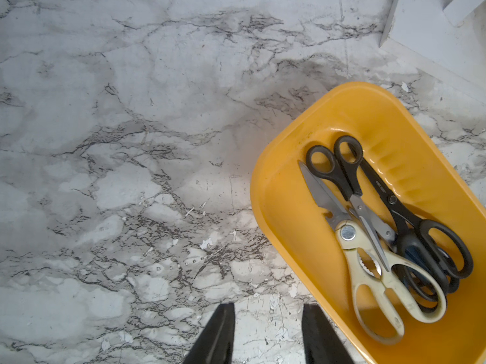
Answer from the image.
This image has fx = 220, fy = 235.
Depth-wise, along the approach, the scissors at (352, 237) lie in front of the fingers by 11 cm.
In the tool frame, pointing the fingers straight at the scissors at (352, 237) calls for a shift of 9 cm right and 5 cm down.
